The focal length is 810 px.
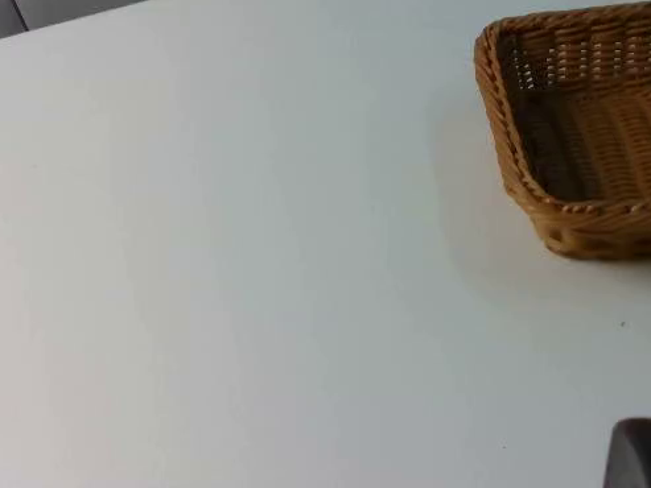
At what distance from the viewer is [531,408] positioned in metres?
0.429

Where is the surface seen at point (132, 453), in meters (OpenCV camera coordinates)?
(-0.104, 0.114, 0.449)

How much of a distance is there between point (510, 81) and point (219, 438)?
31.1 centimetres

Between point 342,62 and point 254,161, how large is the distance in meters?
0.126

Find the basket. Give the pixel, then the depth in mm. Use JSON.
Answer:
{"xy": [637, 128], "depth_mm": 545}

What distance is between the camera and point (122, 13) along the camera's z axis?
75.2 cm

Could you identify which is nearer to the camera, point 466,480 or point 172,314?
point 466,480

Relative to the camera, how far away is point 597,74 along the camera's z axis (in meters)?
0.571

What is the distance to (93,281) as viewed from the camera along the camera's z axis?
1.758ft

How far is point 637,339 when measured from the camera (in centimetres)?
44.7

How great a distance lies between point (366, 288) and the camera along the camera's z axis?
499mm

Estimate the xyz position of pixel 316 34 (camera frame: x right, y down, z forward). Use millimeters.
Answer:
(-8, -177, 686)

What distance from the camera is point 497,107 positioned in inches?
20.13

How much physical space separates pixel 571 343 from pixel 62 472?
0.287 metres

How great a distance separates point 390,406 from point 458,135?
22.3 centimetres

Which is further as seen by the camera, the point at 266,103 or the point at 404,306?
the point at 266,103

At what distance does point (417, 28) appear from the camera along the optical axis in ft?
2.206

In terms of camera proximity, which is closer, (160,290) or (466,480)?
(466,480)
